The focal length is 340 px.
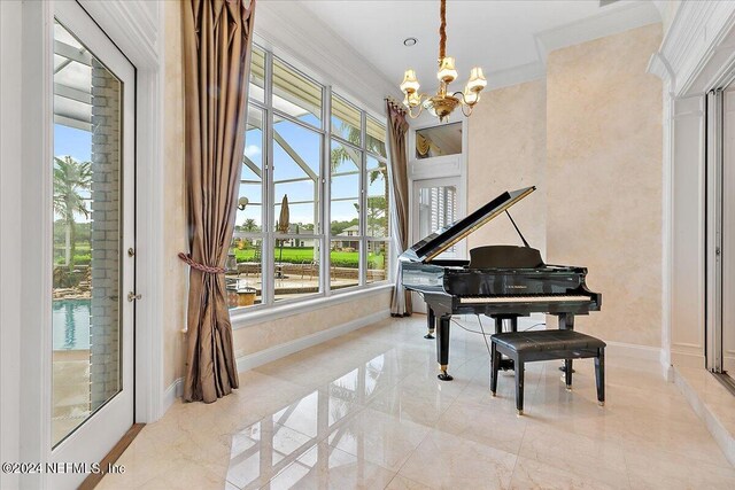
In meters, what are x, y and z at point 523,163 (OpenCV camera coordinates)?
(2.16, -1.13, 4.70)

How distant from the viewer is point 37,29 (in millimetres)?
1181

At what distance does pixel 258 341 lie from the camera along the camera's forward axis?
3.22m

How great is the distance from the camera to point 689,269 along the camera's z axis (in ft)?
9.64

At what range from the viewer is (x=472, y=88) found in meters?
2.93

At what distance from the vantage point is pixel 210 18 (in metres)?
2.51

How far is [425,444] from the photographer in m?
1.96

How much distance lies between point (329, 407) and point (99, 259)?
170cm

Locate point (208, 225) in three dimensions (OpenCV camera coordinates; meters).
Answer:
(-1.18, -0.14, 2.51)

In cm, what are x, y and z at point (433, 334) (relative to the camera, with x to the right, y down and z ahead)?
(84, 114, 432)

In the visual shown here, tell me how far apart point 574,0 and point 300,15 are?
279 cm

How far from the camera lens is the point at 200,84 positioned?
249cm

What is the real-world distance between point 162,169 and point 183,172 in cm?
28

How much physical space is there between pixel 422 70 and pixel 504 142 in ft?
5.18

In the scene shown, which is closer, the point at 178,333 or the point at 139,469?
the point at 139,469

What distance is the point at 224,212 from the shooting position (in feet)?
8.63

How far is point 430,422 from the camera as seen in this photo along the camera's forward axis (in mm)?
2203

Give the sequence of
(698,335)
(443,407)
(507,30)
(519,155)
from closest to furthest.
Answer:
(443,407), (698,335), (507,30), (519,155)

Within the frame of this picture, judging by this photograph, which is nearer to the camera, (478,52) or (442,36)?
(442,36)

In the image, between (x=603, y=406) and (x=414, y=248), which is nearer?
(x=603, y=406)

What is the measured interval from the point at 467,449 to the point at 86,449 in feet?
6.45

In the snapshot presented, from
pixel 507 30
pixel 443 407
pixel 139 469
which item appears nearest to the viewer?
pixel 139 469

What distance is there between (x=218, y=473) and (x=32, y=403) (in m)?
0.90
